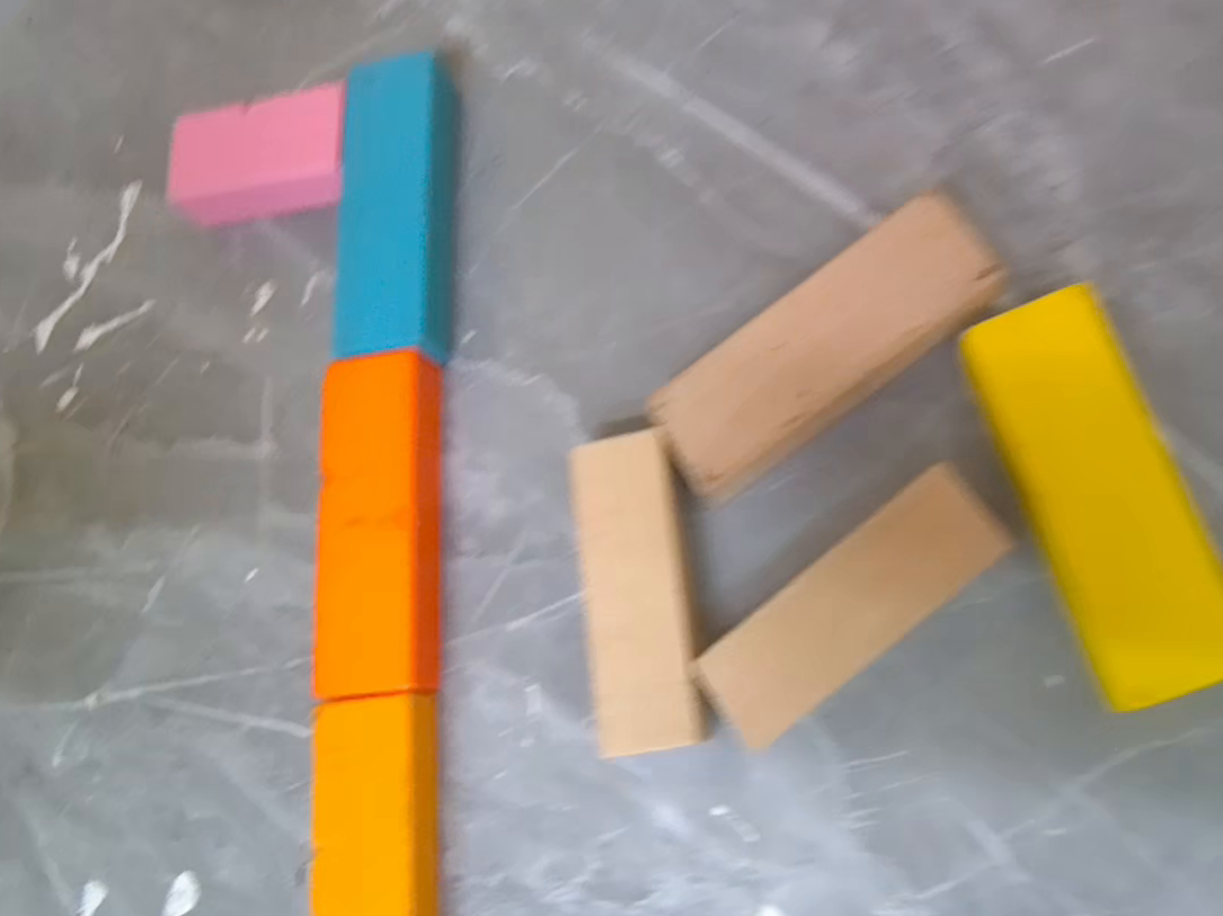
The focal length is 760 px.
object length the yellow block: 0.091 metres
